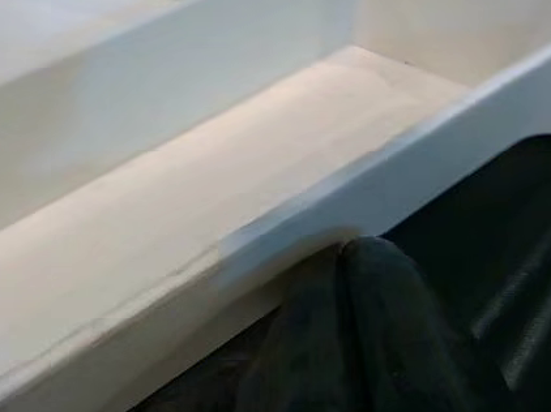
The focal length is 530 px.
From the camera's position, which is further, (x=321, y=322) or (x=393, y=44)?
(x=393, y=44)

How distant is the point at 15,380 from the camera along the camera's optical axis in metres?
0.063

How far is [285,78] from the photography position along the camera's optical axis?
5.92 inches

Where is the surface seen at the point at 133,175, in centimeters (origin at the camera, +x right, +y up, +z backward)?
(-3.4, 0.7, -12.9)

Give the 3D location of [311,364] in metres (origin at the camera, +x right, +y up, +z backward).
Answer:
(0.004, -0.019, -0.063)

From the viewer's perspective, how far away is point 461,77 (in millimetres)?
141

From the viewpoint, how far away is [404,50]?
149 millimetres

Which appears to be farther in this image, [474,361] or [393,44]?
[393,44]

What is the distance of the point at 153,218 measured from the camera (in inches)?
4.69

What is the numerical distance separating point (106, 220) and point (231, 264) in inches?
2.07

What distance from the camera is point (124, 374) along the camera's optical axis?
0.080 metres

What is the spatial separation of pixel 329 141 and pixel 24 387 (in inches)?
3.56

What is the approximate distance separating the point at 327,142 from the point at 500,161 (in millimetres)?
42

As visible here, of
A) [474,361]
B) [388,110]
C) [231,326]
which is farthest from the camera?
[388,110]

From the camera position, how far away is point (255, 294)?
8.7cm

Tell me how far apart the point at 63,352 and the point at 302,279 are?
33 mm

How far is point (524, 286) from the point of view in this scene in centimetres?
10.5

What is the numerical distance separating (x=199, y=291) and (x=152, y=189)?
0.054 meters

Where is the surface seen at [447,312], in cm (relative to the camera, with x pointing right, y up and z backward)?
(2.3, -1.4, -6.9)

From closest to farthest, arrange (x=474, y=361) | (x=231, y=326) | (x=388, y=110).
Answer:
(x=474, y=361)
(x=231, y=326)
(x=388, y=110)

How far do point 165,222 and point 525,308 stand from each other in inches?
3.04

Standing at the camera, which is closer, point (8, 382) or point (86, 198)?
point (8, 382)

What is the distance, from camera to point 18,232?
0.122 metres
